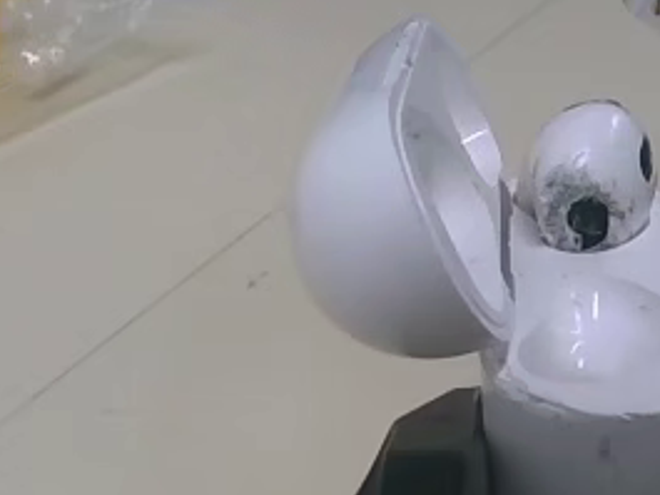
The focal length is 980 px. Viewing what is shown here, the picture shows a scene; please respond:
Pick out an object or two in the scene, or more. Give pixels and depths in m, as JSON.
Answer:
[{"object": "white earbud case", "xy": [596, 458], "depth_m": 0.072}]

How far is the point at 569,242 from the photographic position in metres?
0.084

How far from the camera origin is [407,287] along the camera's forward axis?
7.8 centimetres

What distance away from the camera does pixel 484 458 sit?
0.078m

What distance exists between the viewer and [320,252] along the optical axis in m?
0.079

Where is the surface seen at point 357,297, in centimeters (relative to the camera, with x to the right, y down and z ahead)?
(0.2, 0.4, 8.0)

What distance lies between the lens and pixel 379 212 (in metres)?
0.076

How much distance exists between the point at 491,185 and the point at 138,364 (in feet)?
0.793

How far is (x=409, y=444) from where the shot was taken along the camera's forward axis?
0.257ft

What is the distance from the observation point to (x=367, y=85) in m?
0.082

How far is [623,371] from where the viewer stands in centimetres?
7.3

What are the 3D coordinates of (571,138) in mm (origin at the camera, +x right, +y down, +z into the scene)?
(21, -10, 86)

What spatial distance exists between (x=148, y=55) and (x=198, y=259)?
0.233m
